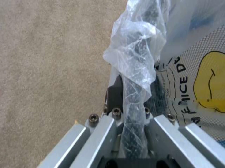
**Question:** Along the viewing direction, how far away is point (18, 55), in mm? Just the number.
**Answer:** 421

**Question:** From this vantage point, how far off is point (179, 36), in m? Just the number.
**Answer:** 0.21

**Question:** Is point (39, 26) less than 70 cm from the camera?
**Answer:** Yes

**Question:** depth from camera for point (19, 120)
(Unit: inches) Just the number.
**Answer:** 14

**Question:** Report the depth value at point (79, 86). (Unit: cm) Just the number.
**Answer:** 42

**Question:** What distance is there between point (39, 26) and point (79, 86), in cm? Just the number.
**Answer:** 27

